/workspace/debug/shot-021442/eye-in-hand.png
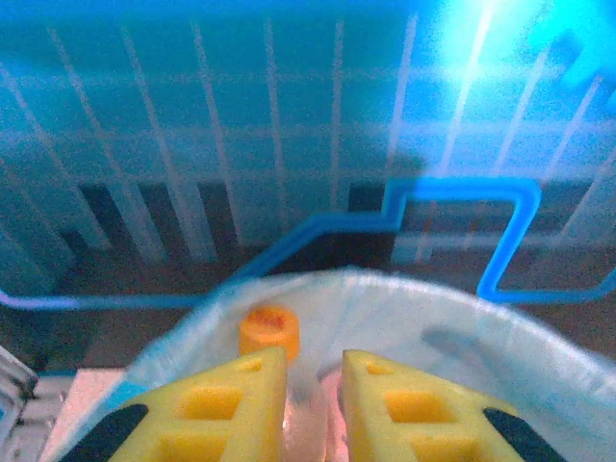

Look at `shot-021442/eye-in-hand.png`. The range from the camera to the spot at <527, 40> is 198 millimetres.
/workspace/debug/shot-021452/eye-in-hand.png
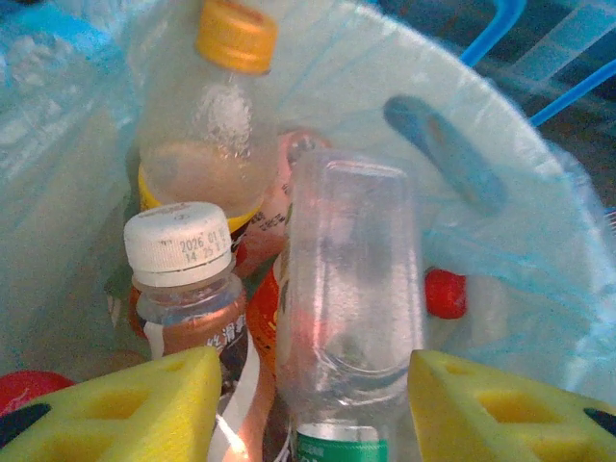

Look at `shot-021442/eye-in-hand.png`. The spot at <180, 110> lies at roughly 226 millimetres from the camera.
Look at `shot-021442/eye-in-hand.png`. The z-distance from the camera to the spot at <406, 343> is 223 millimetres.
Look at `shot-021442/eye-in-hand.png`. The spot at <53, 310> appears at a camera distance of 381 millimetres.
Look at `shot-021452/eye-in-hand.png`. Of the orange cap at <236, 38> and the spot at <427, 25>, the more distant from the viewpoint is the spot at <427, 25>.
